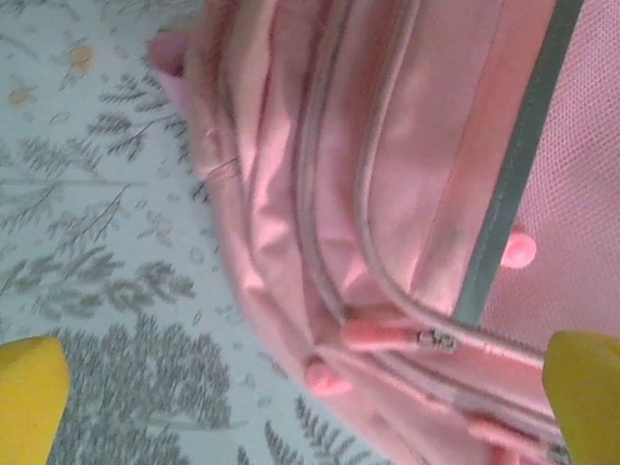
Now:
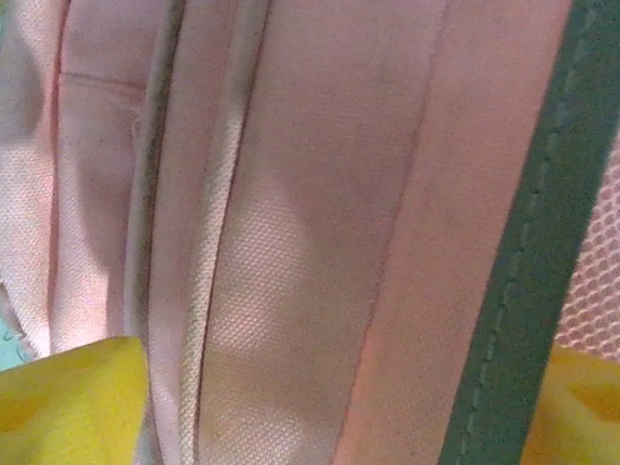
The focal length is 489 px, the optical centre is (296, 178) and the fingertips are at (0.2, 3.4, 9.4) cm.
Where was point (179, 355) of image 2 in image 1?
[362, 134]
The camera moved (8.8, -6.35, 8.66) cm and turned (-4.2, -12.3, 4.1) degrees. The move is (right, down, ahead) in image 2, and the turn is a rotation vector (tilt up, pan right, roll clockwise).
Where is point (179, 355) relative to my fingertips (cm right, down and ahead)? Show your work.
Same point in image 1: (362, 134)
Lens distortion: small
Corrected for the turn = (362, 134) rotated by (4.2, 12.3, -4.1) degrees = (470, 85)
Shift in x = 470 - 179 = 291 px
Pixels from centre = 470 - 296 = 174 px
Depth = (focal length * move right - pixels from centre * move ahead) / shift = (489 * 8.8 - 174 * 8.66) / 291 = (4303.2 - 1506.84) / 291 = 2796.36 / 291 = 9.6 cm
Right of the camera = (x - centre x) * depth / focal length = (179 - 296) * 9.6 / 489 = -2.3 cm
Down from the camera = (y - centre y) * depth / focal length = (355 - 178) * 9.6 / 489 = 3.5 cm
Offset = (right, down, depth) - fingertips = (-2.3, 3.5, 9.6) - (0.2, 3.4, 9.4) = (-2.5, 0.1, 0.2) cm
Between the fingers? maybe
